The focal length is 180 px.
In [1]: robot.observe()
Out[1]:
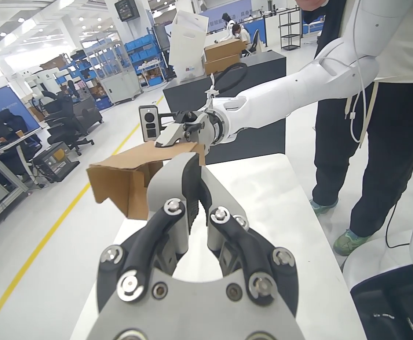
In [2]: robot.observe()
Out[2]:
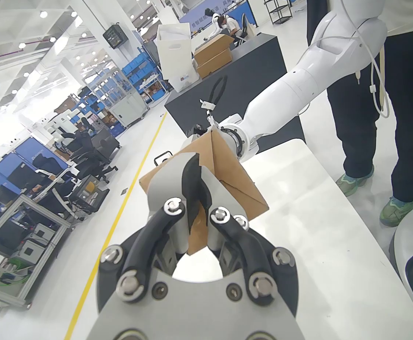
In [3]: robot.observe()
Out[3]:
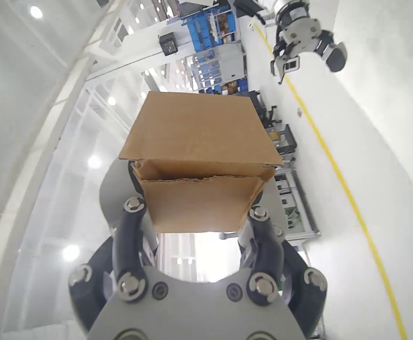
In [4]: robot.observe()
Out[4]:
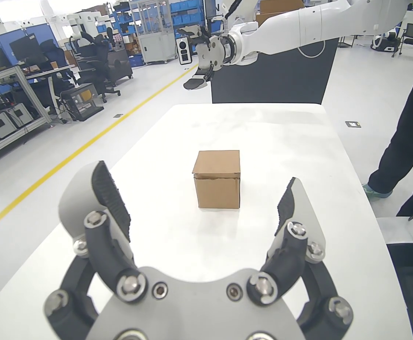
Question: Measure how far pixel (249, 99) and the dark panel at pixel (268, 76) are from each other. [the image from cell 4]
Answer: 0.18 m.

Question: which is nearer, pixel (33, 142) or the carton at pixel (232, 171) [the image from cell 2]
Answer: The carton at pixel (232, 171).

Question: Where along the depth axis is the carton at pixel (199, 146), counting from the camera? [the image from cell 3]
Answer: 0.09 m.

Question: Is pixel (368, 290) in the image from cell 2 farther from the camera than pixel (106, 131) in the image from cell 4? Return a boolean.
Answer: False

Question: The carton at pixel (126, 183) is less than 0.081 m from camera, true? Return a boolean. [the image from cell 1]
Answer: False

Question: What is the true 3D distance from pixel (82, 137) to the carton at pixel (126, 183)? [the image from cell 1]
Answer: 4.29 m.

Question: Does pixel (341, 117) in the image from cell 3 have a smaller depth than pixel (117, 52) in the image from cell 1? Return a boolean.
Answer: True

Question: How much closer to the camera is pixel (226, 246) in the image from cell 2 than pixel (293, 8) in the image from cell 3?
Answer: 0.25 m.

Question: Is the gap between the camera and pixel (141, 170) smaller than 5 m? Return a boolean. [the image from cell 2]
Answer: True

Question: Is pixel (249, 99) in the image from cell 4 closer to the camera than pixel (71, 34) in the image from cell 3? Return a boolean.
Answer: True

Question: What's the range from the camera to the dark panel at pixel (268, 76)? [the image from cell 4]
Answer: 1.11 m.

